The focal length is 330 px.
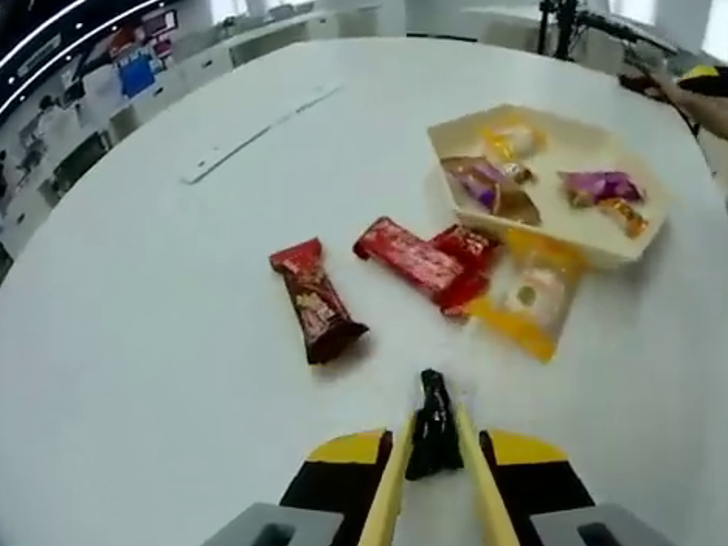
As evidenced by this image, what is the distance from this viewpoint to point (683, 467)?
0.09m

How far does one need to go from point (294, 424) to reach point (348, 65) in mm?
655

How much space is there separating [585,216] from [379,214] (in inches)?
6.33

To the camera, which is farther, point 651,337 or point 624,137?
point 624,137

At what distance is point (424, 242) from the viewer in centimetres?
19.9

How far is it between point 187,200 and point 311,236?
7.40 inches

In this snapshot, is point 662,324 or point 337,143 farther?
point 337,143

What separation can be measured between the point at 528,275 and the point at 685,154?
16.01 inches

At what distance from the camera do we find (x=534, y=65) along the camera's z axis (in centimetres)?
50.5

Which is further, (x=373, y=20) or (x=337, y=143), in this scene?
(x=373, y=20)

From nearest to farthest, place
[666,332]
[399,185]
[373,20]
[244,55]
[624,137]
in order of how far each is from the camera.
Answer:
[666,332]
[399,185]
[624,137]
[244,55]
[373,20]

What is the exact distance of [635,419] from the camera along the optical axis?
115mm

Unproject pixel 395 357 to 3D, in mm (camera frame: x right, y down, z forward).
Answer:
(16, 45, 170)

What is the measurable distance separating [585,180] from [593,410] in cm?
18.1

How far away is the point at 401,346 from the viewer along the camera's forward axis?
17.4 centimetres

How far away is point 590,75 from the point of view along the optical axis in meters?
0.48

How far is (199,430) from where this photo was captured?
0.16 meters

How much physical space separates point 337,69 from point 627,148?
1.810ft

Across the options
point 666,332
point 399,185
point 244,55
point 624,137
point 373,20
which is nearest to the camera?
point 666,332

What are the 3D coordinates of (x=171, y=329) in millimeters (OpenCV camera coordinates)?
(-146, 38, 211)

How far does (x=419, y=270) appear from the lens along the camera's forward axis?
187 mm

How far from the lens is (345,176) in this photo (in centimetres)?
28.9

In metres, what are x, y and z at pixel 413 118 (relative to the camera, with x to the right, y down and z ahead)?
(0.051, -0.182, 0.353)
